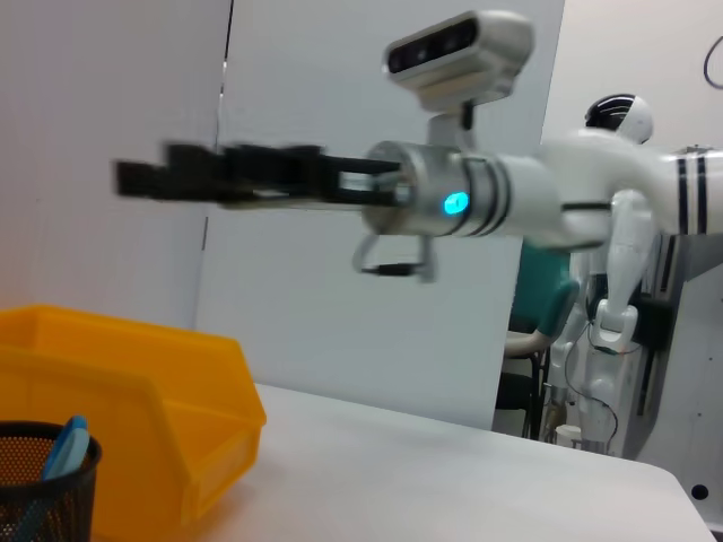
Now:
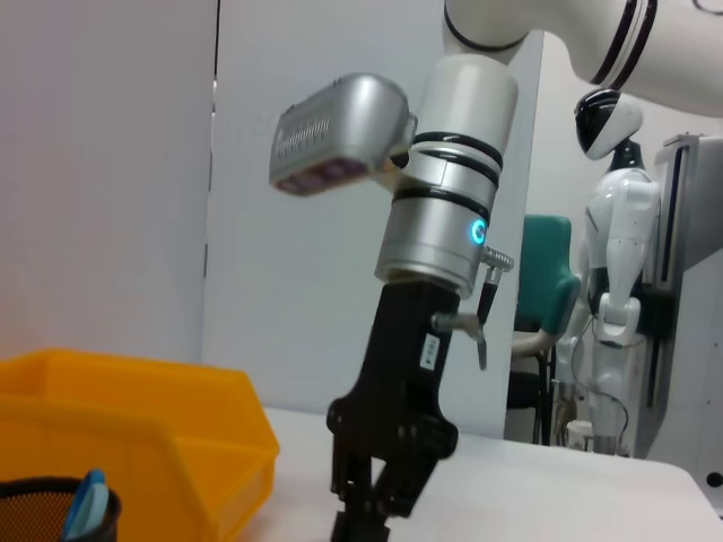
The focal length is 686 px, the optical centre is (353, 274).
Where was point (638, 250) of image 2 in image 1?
[639, 257]
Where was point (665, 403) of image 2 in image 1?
[656, 413]
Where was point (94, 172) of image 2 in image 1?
[98, 132]
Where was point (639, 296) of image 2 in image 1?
[637, 305]
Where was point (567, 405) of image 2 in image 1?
[558, 410]
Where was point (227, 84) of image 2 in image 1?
[240, 62]
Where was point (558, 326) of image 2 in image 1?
[554, 328]
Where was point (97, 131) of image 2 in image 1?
[104, 91]
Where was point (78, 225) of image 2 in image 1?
[79, 184]
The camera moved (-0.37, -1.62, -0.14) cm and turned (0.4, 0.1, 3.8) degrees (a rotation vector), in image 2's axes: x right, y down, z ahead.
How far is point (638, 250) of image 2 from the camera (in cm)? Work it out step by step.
Match in image 1: (639, 257)
Lens distortion: small
With the camera's turn undone = (639, 257) rotated by (-0.4, -0.1, -3.8) degrees = (636, 243)
Disparity in y = 243 - 250 = -7 px, too small to triangulate
Depth by eye ≈ 183.6 cm
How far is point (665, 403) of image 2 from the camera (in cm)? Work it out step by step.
Match in image 1: (656, 413)
Lens distortion: small
With the camera's turn undone = (656, 413) rotated by (-0.4, -0.1, -3.8) degrees = (664, 398)
Disparity in y = 398 - 403 = -5 px, too small to triangulate
Depth by eye ≈ 194.4 cm
